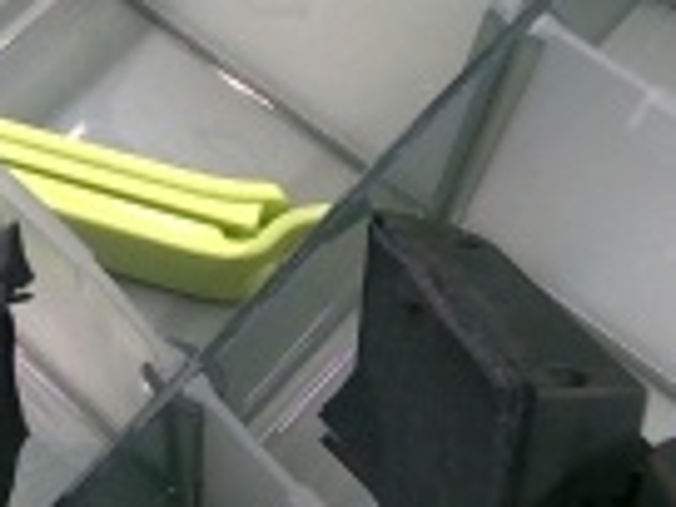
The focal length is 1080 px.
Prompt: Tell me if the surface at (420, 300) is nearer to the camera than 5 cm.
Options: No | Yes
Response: No

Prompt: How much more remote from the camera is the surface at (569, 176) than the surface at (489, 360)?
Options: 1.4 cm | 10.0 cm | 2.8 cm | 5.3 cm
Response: 5.3 cm

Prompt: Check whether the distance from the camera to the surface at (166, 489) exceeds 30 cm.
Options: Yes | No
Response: No

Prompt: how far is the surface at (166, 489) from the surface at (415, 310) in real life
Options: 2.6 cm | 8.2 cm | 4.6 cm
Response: 4.6 cm

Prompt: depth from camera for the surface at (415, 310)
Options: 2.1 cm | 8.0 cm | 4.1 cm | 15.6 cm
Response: 8.0 cm

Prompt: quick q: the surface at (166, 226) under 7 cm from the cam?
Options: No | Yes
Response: No

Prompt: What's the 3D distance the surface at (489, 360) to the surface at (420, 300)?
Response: 1.2 cm

